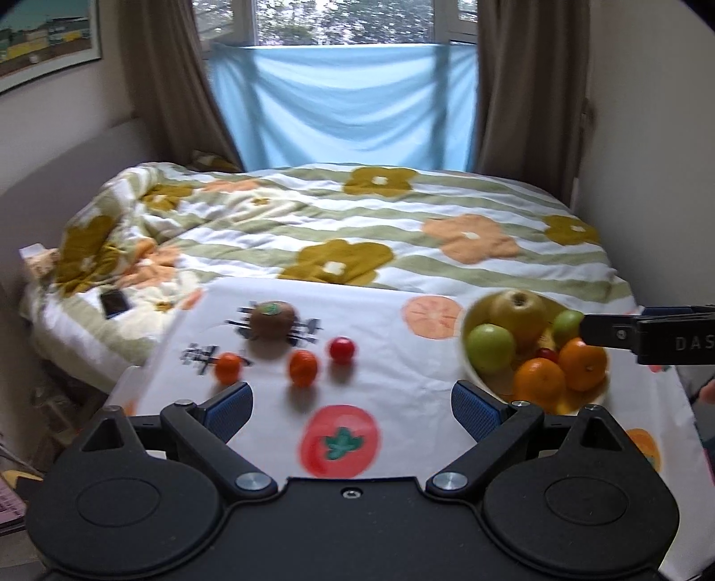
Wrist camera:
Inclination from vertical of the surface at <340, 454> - 90 degrees
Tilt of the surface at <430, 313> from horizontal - 2 degrees
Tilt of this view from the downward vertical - 50 degrees
